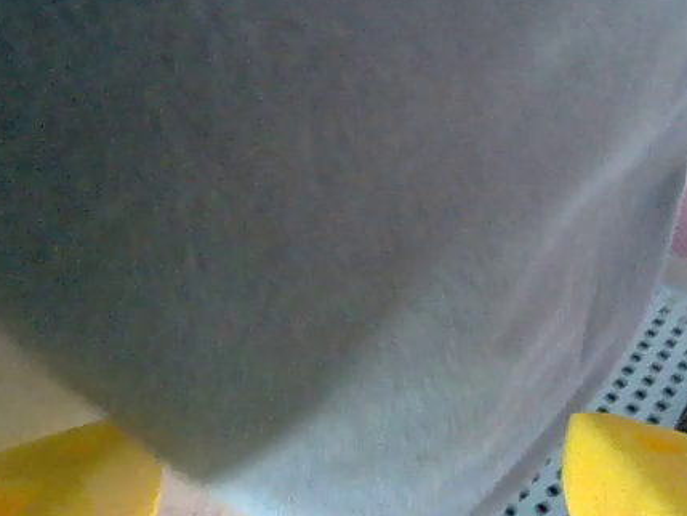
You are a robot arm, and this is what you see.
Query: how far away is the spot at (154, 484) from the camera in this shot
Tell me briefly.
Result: The spot at (154, 484) sits 3.5 in from the camera.
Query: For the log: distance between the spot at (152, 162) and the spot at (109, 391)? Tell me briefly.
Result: The spot at (152, 162) and the spot at (109, 391) sit about 1.3 in from each other.
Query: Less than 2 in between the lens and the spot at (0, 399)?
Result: no
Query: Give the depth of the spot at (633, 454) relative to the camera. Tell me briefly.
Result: The distance between the lens and the spot at (633, 454) is 3.0 in.
